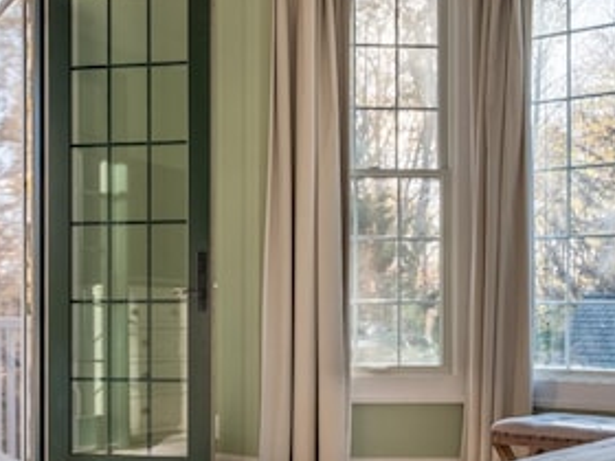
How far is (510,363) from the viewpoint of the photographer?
4369mm

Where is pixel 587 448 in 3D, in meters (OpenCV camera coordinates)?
(0.47, 0.37, 1.72)

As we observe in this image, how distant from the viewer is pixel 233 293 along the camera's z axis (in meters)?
4.76

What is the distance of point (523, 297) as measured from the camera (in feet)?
14.4

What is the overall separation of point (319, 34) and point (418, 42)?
50 cm

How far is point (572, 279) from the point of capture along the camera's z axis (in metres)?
4.48

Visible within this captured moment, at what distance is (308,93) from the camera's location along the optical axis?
15.0 ft

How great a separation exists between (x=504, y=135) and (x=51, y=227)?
2.03 metres

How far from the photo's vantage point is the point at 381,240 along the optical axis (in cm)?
473

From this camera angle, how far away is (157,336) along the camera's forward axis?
14.6ft

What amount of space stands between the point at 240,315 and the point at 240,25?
53.9 inches

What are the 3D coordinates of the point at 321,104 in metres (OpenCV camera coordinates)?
(0.06, -0.57, 4.59)

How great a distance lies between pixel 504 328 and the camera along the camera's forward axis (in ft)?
14.3

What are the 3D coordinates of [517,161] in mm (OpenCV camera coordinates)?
(895, -294, 4436)

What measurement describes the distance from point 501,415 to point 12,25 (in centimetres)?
297

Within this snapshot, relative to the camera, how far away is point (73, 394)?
4388 mm

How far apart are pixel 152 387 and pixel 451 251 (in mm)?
1501

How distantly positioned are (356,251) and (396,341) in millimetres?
455
